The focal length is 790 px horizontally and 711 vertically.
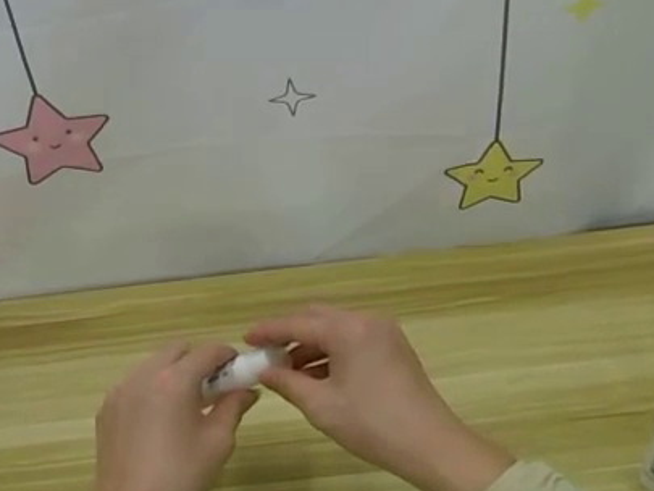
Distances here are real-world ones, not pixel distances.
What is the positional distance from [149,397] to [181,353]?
0.06m

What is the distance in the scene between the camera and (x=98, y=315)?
78.4 cm

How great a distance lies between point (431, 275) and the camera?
0.80m

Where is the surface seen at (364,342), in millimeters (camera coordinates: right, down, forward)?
(21, 63, 473)

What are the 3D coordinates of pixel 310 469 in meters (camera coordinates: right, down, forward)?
(-0.014, 0.194, 0.626)

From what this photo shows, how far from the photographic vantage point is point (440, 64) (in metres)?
0.69

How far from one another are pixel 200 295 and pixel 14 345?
19.4 cm

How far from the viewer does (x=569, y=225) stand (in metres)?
0.84

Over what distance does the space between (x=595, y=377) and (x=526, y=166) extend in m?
0.22

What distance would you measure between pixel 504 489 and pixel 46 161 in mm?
488

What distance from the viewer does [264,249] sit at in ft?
2.69

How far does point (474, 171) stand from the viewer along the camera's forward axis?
77.2cm

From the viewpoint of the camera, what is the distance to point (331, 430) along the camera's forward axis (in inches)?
18.49

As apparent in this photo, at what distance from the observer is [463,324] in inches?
29.12

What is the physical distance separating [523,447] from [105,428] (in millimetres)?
340

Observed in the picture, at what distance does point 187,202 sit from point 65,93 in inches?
6.86

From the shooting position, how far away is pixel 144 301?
799 mm

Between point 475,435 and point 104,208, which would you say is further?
point 104,208

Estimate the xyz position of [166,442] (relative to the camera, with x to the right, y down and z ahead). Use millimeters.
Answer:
(-94, 127, 455)
